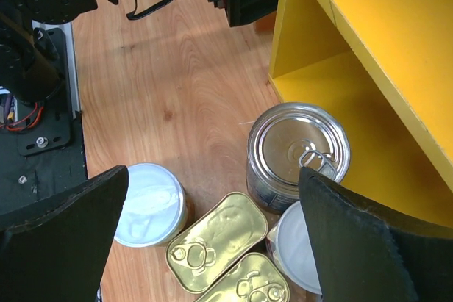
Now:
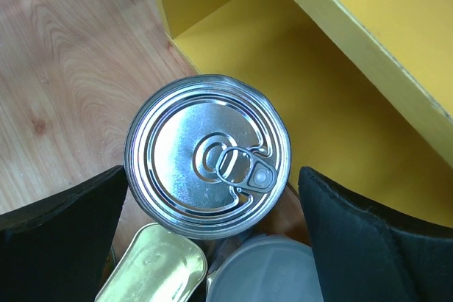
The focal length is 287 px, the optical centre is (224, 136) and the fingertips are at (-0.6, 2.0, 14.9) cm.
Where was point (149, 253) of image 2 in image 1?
[230, 211]
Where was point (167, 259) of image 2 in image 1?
[240, 218]
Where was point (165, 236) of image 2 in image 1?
[243, 203]
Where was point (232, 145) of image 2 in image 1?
[312, 149]
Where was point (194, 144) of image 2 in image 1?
[289, 143]
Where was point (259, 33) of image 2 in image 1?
[336, 88]
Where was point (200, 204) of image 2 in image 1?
[285, 177]
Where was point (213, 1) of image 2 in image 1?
[313, 58]
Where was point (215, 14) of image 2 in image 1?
[309, 67]
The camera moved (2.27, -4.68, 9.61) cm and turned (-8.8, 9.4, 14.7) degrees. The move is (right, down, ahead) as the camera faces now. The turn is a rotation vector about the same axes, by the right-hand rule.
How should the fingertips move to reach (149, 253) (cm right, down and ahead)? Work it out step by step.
Same point in image 1: (230, 211)
Lens distortion: small
Without the rotation = (230, 211) rotated by (8.8, -9.4, -14.7) degrees = (197, 168)
Shift in y = 168 - 253 = -85 px
Pixels from centre = 168 - 136 = 32 px
Depth = (focal length * move down - pixels from centre * move ahead) / shift = (287 * (-4.68) - 32 * 9.61) / (-85) = (-1343.16 - 307.52) / (-85) = -1650.68 / (-85) = 19.4 cm
Right of the camera = (x - centre x) * depth / focal length = (149 - 224) * 19.4 / 287 = -5.1 cm
Down from the camera = (y - centre y) * depth / focal length = (253 - 136) * 19.4 / 287 = 7.9 cm
Offset = (right, down, depth) - fingertips = (-5.1, 7.9, 19.4) - (-0.6, 2.0, 14.9) = (-4.5, 5.9, 4.5) cm
Would the fingertips close on that exact spot? no
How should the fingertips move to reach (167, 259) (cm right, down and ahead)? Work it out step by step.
Same point in image 1: (240, 218)
Lens distortion: small
Without the rotation = (240, 218) rotated by (8.8, -9.4, -14.7) degrees = (208, 172)
Shift in y = 172 - 259 = -87 px
Pixels from centre = 172 - 136 = 36 px
Depth = (focal length * move down - pixels from centre * move ahead) / shift = (287 * (-4.68) - 36 * 9.61) / (-87) = (-1343.16 - 345.96) / (-87) = -1689.12 / (-87) = 19.4 cm
Right of the camera = (x - centre x) * depth / focal length = (167 - 224) * 19.4 / 287 = -3.9 cm
Down from the camera = (y - centre y) * depth / focal length = (259 - 136) * 19.4 / 287 = 8.3 cm
Offset = (right, down, depth) - fingertips = (-3.9, 8.3, 19.4) - (-0.6, 2.0, 14.9) = (-3.3, 6.3, 4.5) cm
Would the fingertips close on that exact spot? no
